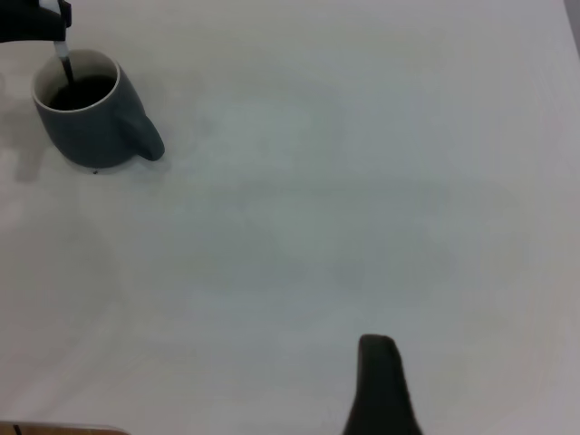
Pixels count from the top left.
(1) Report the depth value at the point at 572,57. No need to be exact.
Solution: 64 cm.
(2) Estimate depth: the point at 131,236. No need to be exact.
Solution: 53 cm.
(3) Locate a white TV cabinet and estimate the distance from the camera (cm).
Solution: This photo doesn't show any white TV cabinet.
